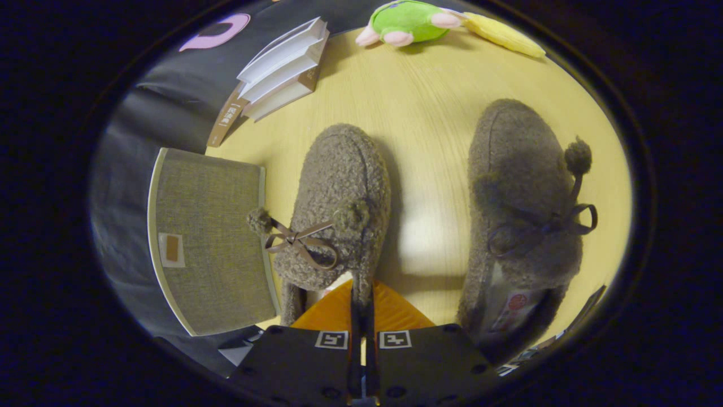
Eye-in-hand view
Operator: Taking 300 millimeters as the threshold, is the grey fabric storage box seen at (212,243) beyond it from the camera? (Y/N)
Robot: N
Operator: What depth would a depth sensor at the camera report for the point at (228,198)?
Robot: 199 millimeters
Operator: Would you say the point at (362,298) is behind the pale wooden table seen at (421,113), depth-wise, from the camera's view? (Y/N)
Robot: N
Operator: Need depth of the point at (233,254) from the camera.
Robot: 193 millimeters
Operator: Work out how far the point at (440,170) is from the camera's viewpoint.
Robot: 155 millimeters
Operator: depth of the point at (228,210) relative to the point at (384,298), how much more
Robot: 87 millimeters
Operator: Does the point at (469,239) lie beyond 350 millimeters of the camera? (Y/N)
Robot: N
Operator: How much is the distance from the point at (469,239) to the grey fabric storage box seen at (212,243)?
Robot: 279 millimeters
